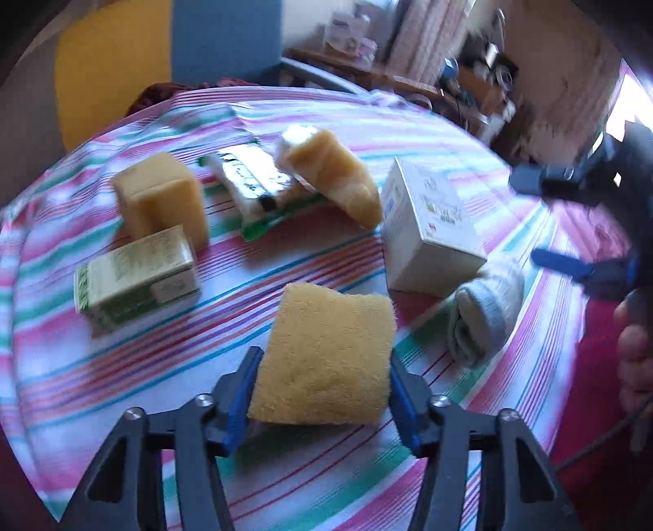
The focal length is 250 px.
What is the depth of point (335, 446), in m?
0.11
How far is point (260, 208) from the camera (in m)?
0.15
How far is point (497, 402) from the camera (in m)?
0.13
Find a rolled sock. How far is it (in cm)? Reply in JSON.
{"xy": [482, 310], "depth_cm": 11.5}
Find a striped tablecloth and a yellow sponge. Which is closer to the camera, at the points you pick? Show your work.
Striped tablecloth: pixel (285, 261), depth ≈ 16.1 cm
Yellow sponge: pixel (326, 360), depth ≈ 10.0 cm
Depths: 10.0 < 16.1
Answer: yellow sponge
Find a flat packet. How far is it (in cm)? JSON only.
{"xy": [249, 179], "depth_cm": 16.3}
